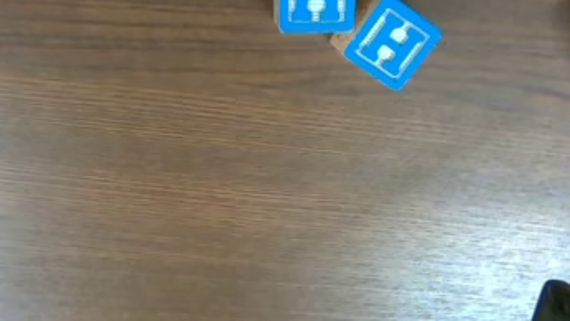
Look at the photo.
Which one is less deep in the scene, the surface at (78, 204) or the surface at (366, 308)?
Depth-wise, of the surface at (78, 204) and the surface at (366, 308), the nearer is the surface at (78, 204).
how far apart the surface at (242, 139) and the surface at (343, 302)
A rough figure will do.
The Euclidean distance from the surface at (242, 139) to the surface at (343, 302) measures 4 inches.
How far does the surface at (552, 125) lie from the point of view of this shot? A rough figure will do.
The camera is separated from the surface at (552, 125) by 11 inches.
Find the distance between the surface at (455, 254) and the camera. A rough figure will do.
Looking through the camera, the surface at (455, 254) is about 12 inches away.
